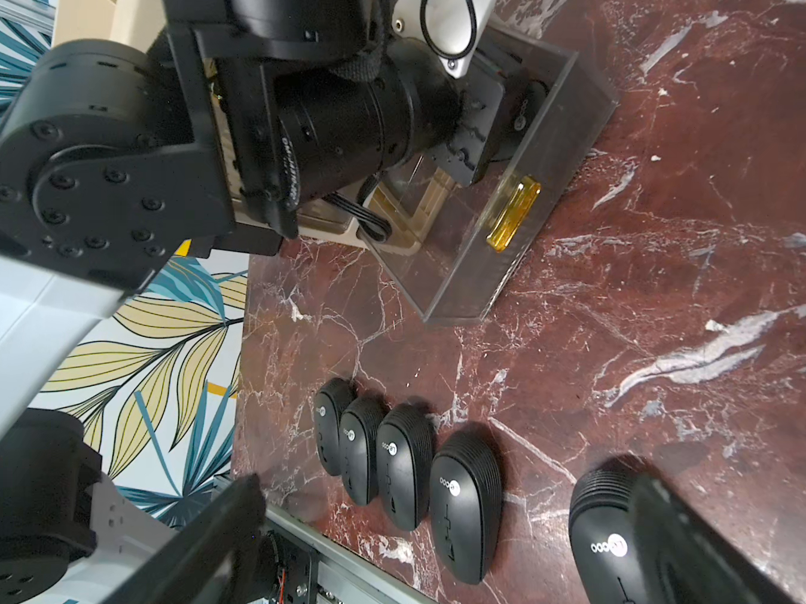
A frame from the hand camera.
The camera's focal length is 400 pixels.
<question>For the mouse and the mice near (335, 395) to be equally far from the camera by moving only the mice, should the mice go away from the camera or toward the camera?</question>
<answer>Toward the camera</answer>
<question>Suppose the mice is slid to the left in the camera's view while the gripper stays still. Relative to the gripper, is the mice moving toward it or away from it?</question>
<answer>Away from it</answer>
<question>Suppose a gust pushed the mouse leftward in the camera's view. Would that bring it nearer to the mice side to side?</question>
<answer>Yes</answer>
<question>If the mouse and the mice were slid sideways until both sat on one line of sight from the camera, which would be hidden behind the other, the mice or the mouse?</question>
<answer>The mice</answer>
